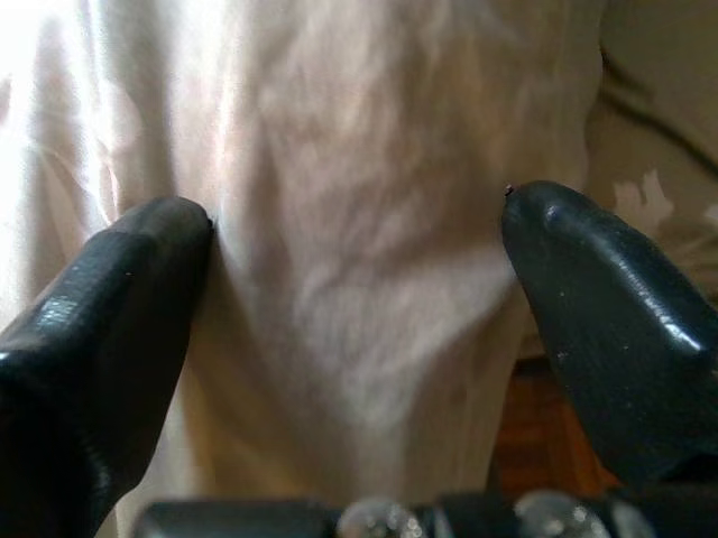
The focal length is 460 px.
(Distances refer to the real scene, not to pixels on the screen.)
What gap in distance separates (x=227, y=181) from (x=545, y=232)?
0.06 m

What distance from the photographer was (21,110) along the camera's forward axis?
10.3cm

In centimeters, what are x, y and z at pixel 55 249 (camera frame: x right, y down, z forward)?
(-6.7, -0.3, 9.8)

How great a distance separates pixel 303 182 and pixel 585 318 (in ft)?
0.18

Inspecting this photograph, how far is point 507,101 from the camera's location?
10.0cm

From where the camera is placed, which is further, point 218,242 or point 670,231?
point 670,231

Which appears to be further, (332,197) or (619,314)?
(332,197)

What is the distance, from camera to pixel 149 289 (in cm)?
6.8

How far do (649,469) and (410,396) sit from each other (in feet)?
0.14

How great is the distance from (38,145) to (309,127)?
6.4cm

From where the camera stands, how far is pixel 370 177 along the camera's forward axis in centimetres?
8.9

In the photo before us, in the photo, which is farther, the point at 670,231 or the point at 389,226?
the point at 670,231

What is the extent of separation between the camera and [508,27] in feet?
0.32

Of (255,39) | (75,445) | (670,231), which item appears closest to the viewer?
(75,445)

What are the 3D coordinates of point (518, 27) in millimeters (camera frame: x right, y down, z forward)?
(36, -53, 99)

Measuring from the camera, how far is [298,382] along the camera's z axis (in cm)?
9.3

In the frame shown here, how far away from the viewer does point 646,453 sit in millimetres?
61

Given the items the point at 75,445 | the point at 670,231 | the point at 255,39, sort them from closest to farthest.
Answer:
the point at 75,445, the point at 255,39, the point at 670,231

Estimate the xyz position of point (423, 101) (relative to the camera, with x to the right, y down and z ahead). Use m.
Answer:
(0.013, -0.033, 0.091)

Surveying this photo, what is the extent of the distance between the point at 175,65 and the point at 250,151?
0.089 ft

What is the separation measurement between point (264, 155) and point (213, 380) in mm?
47

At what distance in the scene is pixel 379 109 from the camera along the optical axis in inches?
3.47

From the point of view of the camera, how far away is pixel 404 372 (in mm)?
94
